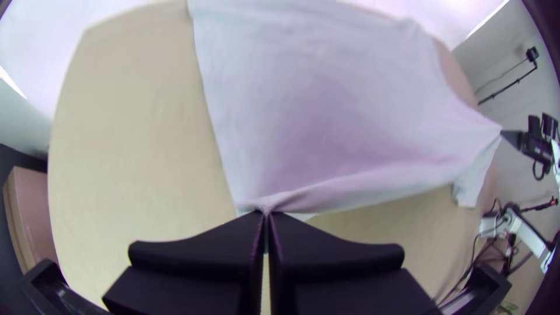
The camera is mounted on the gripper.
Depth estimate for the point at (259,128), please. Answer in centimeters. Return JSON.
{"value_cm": 24.0}
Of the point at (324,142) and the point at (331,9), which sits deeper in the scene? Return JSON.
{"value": "point at (331,9)"}
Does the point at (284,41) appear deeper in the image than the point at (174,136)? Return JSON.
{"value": true}
